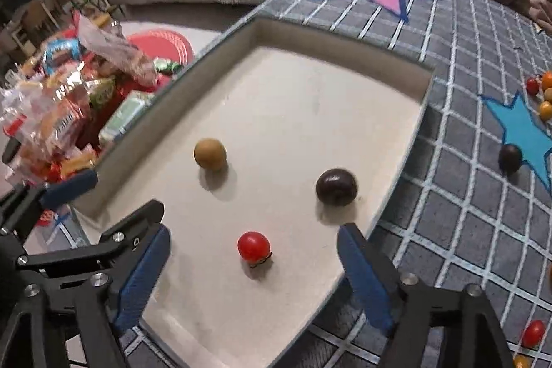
1. If a tool sweeps the red tomato at <253, 244> leftward in the camera image, does the red tomato at <253, 244> get closer to the dark fruit at <336, 188>? Answer in JSON.
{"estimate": "no"}
2. If the dark fruit at <336, 188> is struck on the side facing toward the tan round fruit at <209, 151>, which way does it get knocked from the camera's view, right or left? Answer in JSON.
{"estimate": "right"}
